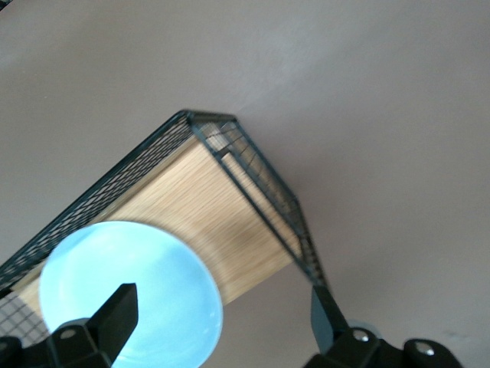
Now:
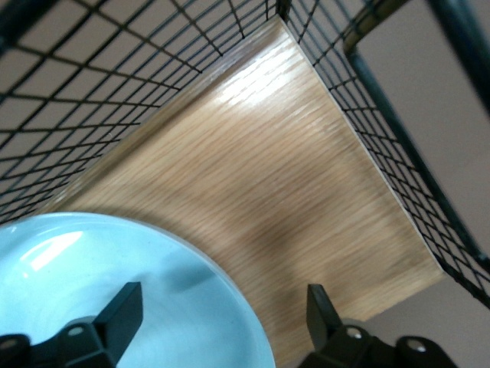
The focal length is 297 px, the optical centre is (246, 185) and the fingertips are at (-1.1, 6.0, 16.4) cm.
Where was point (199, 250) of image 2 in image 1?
[179, 238]
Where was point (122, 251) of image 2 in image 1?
[138, 240]
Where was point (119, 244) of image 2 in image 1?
[137, 237]
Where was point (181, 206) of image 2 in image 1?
[168, 216]
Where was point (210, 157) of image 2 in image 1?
[182, 190]
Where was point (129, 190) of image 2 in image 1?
[141, 208]
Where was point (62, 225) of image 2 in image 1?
[106, 228]
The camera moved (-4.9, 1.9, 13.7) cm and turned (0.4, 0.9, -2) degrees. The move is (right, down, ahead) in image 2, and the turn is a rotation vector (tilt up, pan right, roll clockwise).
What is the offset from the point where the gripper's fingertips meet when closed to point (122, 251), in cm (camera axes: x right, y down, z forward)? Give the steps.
Same point in image 1: (138, 240)
Lens distortion: small
With the camera's turn undone = (138, 240) rotated by (-0.4, -0.9, 2) degrees = (131, 239)
Shift in y = 239 − 251 = -12 px
Pixels from centre = 239 − 185 = 54 px
Depth = (focal length × move down − pixels from centre × move ahead) ÷ shift = (297 × 1.9 − 54 × 13.7) ÷ (-12) = (564.3 − 739.8) ÷ (-12) = -175.5 ÷ (-12) = 14.6 cm
Right of the camera = (x − centre x) × depth ÷ focal length = (122 − 246) × 14.6 ÷ 297 = -6.1 cm
Down from the camera = (y − centre y) × depth ÷ focal length = (251 − 185) × 14.6 ÷ 297 = 3.2 cm
Offset = (right, down, depth) − fingertips = (-6.1, 3.2, 14.6) − (-1.1, 6.0, 16.4) = (-5.0, -2.8, -1.8) cm
Between the fingers? no
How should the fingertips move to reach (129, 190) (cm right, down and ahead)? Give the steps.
Same point in image 1: (141, 208)
Lens distortion: small, but the parallax is too slight for a reliable depth
Estimated depth ≈ 15.2 cm
Right of the camera = (x − centre x) × depth ÷ focal length = (129 − 246) × 15.2 ÷ 297 = -6.0 cm
Down from the camera = (y − centre y) × depth ÷ focal length = (190 − 185) × 15.2 ÷ 297 = 0.3 cm
Offset = (right, down, depth) − fingertips = (-6.0, 0.3, 15.2) − (-1.1, 6.0, 16.4) = (-4.9, -5.7, -1.2) cm
Between the fingers? no
